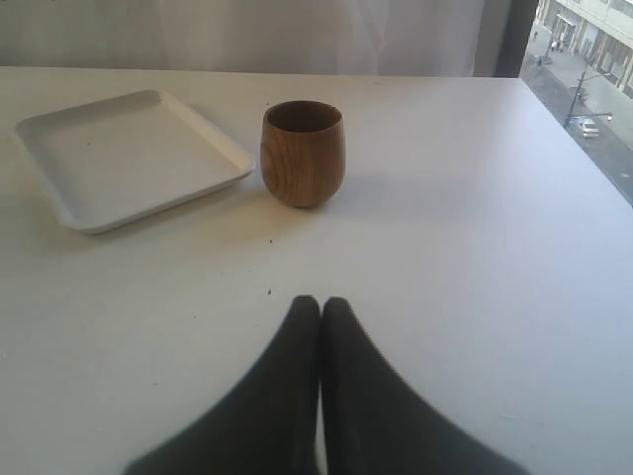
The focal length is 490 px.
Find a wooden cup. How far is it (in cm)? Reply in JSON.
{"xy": [303, 154], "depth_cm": 42.3}
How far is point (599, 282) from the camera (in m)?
0.392
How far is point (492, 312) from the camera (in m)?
0.362
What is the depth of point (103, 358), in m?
0.322
